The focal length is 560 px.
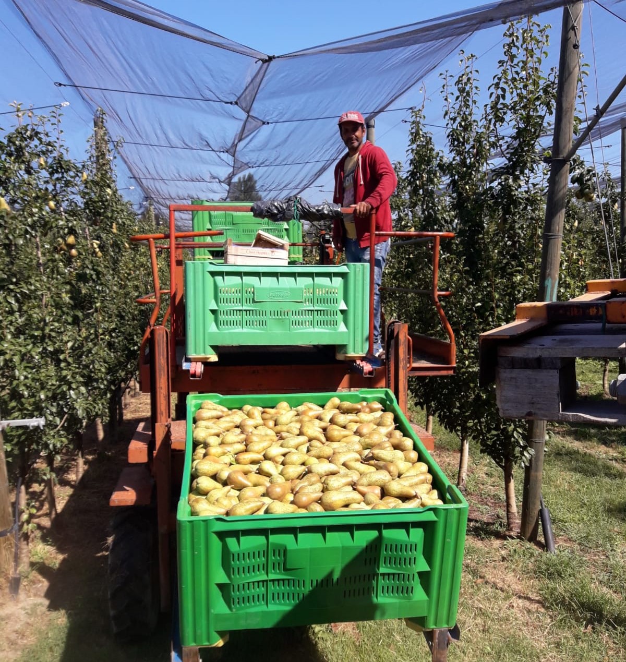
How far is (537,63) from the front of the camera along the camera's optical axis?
494cm

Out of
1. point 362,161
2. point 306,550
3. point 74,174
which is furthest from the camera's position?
point 74,174

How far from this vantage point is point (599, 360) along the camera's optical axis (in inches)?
432

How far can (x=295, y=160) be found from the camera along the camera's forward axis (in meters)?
12.0

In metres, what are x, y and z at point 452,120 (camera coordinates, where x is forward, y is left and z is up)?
(5.62, -1.40, 2.12)

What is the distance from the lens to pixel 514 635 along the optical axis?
4.00m

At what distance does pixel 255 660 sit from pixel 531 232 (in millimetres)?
4196

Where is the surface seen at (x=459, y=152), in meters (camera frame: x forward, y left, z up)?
(5.56, -1.45, 1.78)

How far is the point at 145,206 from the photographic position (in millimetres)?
18375

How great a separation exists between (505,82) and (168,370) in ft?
12.8

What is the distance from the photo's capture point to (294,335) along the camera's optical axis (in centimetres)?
362

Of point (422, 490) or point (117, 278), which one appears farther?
point (117, 278)

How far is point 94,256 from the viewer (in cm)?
634

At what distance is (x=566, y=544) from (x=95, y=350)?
191 inches

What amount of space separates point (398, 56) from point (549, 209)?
10.2 feet

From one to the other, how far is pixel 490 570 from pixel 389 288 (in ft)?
8.63

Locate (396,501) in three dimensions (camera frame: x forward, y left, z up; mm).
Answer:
(2385, -356, -726)

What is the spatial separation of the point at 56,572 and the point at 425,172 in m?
5.62

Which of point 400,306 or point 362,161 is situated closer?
point 362,161

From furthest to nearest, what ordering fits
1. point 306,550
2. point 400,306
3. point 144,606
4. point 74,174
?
1. point 400,306
2. point 74,174
3. point 144,606
4. point 306,550

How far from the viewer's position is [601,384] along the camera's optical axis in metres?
11.2

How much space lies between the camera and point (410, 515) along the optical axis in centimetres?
217

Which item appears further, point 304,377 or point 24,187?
point 24,187
